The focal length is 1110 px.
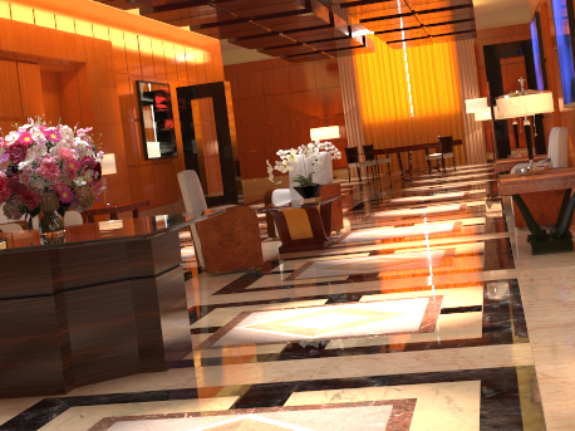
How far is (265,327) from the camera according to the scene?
6781mm

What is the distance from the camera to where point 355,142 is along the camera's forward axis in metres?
32.6

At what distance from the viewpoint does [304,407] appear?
4.61 m

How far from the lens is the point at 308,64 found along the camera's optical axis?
108 feet

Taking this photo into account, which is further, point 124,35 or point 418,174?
point 418,174

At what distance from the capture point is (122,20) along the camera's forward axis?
19.4m

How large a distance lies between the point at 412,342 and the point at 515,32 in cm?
2724

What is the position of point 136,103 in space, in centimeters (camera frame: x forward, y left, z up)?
(1965, 270, 199)

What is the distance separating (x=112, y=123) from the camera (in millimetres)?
17824

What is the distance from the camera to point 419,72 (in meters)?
32.3

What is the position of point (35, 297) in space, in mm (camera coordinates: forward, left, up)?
(5394, 1231, -399)

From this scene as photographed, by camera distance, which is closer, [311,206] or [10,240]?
[10,240]

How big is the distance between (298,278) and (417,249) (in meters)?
1.63

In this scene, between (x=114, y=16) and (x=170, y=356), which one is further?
(x=114, y=16)

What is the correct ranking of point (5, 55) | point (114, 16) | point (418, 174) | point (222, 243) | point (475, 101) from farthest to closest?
point (418, 174), point (114, 16), point (475, 101), point (5, 55), point (222, 243)

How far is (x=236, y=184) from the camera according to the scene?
71.1 ft

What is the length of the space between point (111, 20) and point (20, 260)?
1400cm

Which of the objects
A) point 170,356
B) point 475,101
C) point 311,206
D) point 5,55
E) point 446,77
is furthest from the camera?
point 446,77

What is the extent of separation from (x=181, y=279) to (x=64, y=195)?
813mm

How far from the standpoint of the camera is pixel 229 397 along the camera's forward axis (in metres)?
4.94

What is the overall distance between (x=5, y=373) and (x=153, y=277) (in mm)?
879

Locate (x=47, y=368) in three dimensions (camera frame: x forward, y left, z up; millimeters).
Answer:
(5402, 1173, -747)

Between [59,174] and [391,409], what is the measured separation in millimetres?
2310
